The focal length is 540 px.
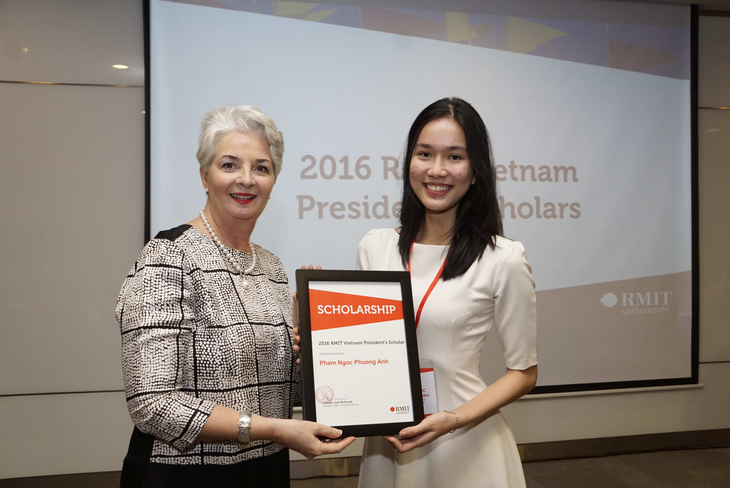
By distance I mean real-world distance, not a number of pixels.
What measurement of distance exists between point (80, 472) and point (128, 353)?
9.41 feet

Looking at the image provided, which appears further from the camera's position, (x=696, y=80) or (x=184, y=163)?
(x=696, y=80)

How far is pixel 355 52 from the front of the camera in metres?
3.77

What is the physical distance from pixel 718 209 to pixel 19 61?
524cm

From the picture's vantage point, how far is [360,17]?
3789 millimetres

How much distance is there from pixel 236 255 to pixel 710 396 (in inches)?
173

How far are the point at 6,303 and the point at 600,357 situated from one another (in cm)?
421

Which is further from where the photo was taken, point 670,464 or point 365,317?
point 670,464

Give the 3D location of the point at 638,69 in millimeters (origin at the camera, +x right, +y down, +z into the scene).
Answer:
(2128, -1357, 4211)

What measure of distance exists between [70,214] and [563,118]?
11.7ft

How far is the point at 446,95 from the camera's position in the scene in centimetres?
388

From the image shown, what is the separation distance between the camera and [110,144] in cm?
358

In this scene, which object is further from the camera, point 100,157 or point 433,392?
point 100,157

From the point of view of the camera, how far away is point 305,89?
12.1ft

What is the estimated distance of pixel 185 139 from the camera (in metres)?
3.53

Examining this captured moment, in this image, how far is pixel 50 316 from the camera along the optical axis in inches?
140

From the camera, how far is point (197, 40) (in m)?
3.53

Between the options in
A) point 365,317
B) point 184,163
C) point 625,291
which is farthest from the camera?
point 625,291

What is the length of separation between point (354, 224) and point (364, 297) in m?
2.27

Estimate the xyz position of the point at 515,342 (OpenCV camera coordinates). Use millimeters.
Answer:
(459, 300, 1653)

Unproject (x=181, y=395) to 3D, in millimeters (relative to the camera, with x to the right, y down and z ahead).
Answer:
(-459, 380, 1356)

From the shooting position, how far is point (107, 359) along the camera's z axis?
3.61m

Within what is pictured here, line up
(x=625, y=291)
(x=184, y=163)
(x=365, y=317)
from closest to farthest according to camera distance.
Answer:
(x=365, y=317) < (x=184, y=163) < (x=625, y=291)
